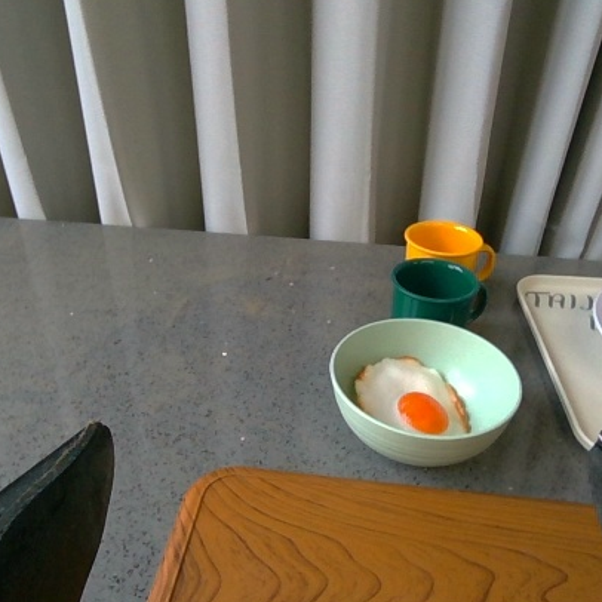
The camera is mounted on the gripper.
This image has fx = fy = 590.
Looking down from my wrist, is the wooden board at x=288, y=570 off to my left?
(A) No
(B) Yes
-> B
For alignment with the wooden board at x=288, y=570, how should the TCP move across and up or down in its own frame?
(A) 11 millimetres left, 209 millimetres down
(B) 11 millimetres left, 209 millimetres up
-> A
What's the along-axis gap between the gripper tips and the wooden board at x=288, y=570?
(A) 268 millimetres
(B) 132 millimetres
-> B
